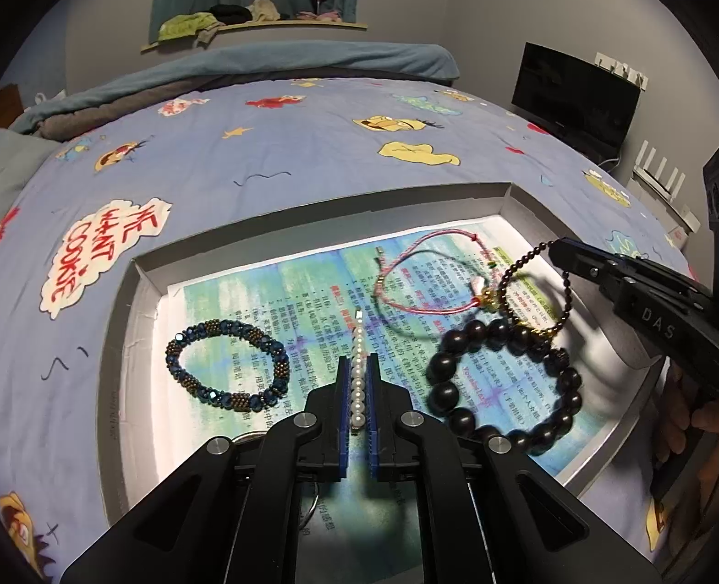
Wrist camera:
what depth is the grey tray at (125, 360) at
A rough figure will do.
10 cm
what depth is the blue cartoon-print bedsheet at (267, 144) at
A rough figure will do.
31 cm
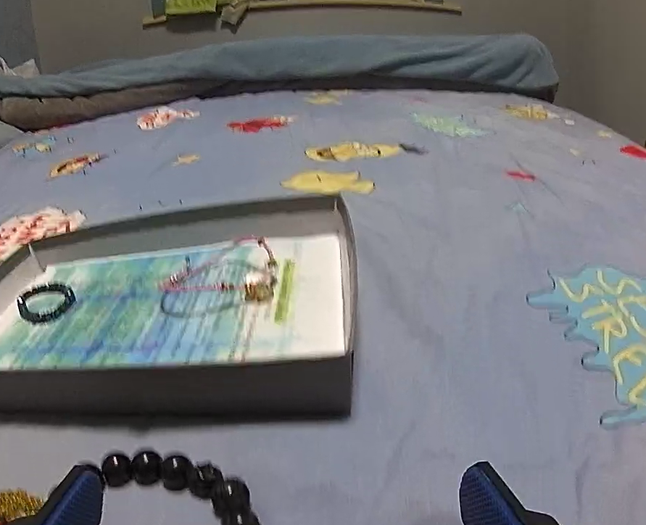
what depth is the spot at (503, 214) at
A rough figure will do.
39 cm
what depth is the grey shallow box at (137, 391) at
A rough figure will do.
18 cm
